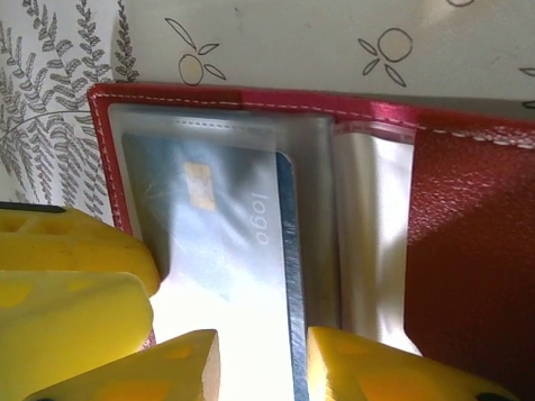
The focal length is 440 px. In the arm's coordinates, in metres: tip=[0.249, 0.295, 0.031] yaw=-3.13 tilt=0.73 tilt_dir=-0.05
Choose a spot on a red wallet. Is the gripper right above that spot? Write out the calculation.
Red wallet: pixel (510, 278)
Going straight down, the gripper lands at: (284, 331)
Error right in the image ≈ 0.039 m
Error up in the image ≈ 0.030 m
Image right, in the arm's axes = (cos(yaw), sin(yaw)) = (cos(-3.13), sin(-3.13)) = (-1.000, -0.012)
Image up, in the arm's axes = (-sin(yaw), cos(yaw)) = (0.012, -1.000)
Move = error right × image right + error up × image up = 0.039 × (-1.000, -0.012) + 0.030 × (0.012, -1.000) = (-0.039, -0.030) m
New position = tip + move = (0.249, 0.295) + (-0.039, -0.030) = (0.210, 0.265) m
Length of the move = √((-0.039)² + (-0.030)²) = 0.049 m
Lined up (within 0.02 m)? 0.049 ≥ 0.02, so no
